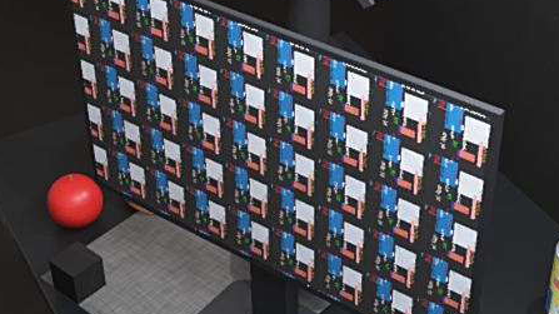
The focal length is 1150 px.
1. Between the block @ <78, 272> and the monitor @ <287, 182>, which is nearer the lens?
The nearer one is the monitor.
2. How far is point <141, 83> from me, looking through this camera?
Roughly 1.35 m from the viewpoint.
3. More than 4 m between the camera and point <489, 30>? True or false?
False.
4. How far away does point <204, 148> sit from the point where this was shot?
1.34 m, roughly.
